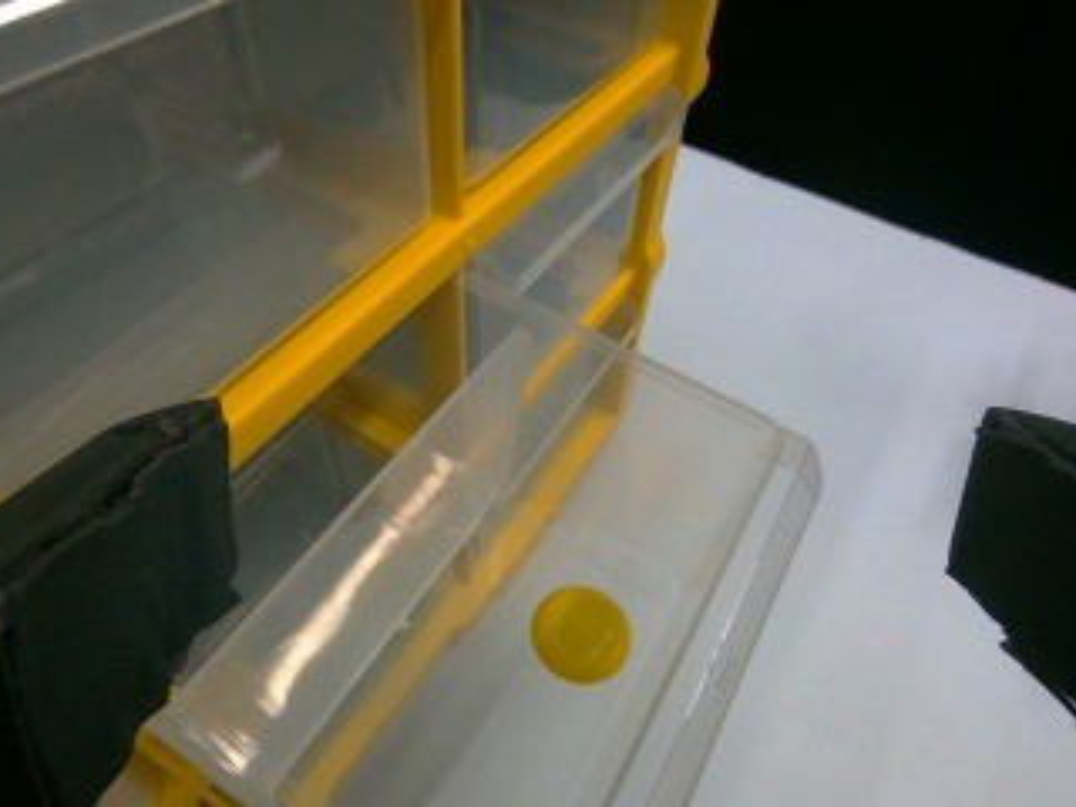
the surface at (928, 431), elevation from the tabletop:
0.0 centimeters
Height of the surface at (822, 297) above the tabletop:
0.0 centimeters
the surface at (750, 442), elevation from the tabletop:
19.2 centimeters
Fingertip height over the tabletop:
23.2 centimeters
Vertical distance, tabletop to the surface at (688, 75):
20.6 centimeters
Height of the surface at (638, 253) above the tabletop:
12.9 centimeters
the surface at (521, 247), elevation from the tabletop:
19.7 centimeters
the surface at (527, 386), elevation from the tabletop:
17.6 centimeters
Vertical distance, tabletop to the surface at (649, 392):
19.1 centimeters
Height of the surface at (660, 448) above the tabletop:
17.6 centimeters
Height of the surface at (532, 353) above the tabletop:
18.7 centimeters
